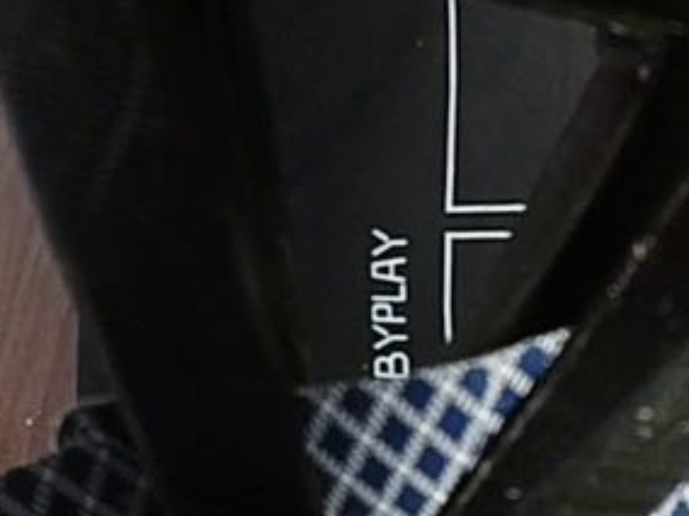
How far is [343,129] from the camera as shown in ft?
0.861

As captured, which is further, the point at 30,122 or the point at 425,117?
the point at 425,117

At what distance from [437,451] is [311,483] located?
13 mm

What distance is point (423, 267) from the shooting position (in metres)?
0.248

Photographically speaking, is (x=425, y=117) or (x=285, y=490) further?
(x=425, y=117)

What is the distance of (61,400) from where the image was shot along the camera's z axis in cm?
32.4

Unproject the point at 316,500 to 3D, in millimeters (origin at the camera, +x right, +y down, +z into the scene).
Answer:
(-2, 17, 56)

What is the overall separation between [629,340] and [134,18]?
0.035 meters

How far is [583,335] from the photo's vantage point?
0.053 metres

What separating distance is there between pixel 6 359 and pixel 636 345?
0.339 metres

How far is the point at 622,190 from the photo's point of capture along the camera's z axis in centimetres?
6.2

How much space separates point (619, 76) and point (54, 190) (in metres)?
0.050

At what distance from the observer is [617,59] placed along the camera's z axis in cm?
7.1

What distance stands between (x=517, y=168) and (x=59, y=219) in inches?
8.03

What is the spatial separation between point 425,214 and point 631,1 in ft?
0.687

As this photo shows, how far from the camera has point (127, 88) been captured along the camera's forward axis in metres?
0.040

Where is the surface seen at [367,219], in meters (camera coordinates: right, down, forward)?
(0.007, -0.012, 0.257)

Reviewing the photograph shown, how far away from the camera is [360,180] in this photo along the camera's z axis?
25.9 centimetres

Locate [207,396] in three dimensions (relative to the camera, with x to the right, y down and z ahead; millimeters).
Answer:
(-9, 9, 51)

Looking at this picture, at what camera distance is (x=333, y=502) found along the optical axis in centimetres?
6.4
